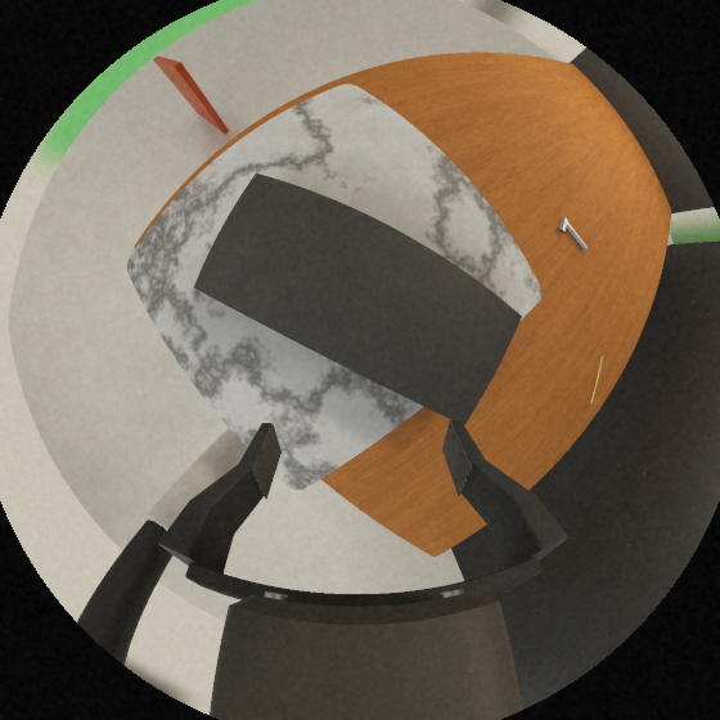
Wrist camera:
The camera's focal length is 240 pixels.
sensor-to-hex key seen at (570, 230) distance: 194 mm
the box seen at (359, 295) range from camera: 163 mm
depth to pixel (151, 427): 1040 mm
